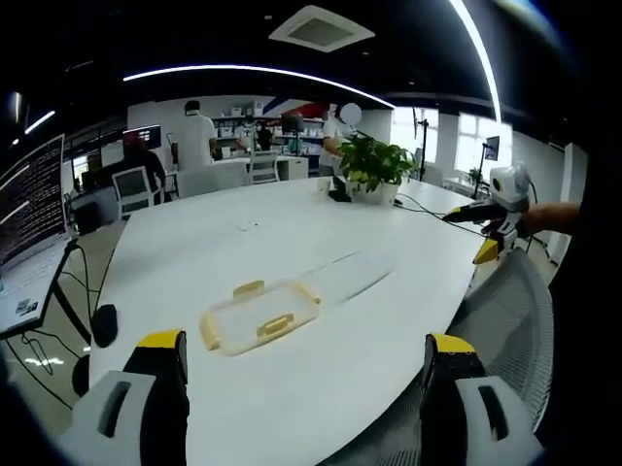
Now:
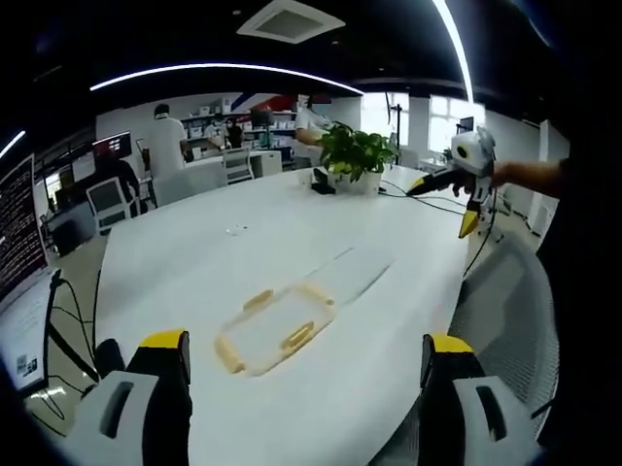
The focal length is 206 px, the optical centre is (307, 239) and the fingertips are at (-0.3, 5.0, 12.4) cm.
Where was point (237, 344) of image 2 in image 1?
[221, 326]
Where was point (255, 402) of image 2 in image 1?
[222, 379]
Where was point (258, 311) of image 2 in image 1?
[247, 299]
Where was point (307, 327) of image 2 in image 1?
[286, 318]
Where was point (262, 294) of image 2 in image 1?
[253, 283]
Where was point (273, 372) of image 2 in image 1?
[248, 354]
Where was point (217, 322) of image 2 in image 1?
[206, 303]
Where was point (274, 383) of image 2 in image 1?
[248, 364]
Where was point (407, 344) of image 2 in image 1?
[394, 348]
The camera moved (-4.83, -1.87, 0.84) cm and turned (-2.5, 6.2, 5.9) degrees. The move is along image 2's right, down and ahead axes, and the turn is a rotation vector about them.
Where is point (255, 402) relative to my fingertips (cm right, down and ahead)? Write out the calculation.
Same point in image 1: (222, 379)
Lens distortion: too large to triangulate
Depth by eye ≈ 19.3 cm
Right of the camera ≈ -6.6 cm
Down from the camera ≈ 20.5 cm
Offset = (right, down, depth) − fingertips = (-6.6, 20.5, 19.3) − (-0.3, 5.0, 12.4) = (-6.3, 15.5, 6.9) cm
Is that point where the fingertips would close? no
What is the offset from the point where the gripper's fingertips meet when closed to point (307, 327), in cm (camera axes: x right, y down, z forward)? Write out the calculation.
Same point in image 1: (286, 318)
Lens distortion: small
With the camera's turn undone = (286, 318) rotated by (2.5, -6.2, -5.9) degrees = (272, 312)
Disparity in x = 272 − 307 = -35 px
Pixels from centre = 272 − 307 = -35 px
Depth = (focal length × move right − pixels from centre × move ahead) ÷ disparity = (206 × (-4.83) − (-35) × 0.84) ÷ (-35) = (-994.98 − (-29.4)) ÷ (-35) = -965.58 ÷ (-35) = 27.6 cm
Right of the camera ≈ 0.0 cm
Down from the camera ≈ 12.6 cm
Offset = (right, down, depth) − fingertips = (0.0, 12.6, 27.6) − (-0.3, 5.0, 12.4) = (0.3, 7.6, 15.2) cm
Is that point where the fingertips would close? no
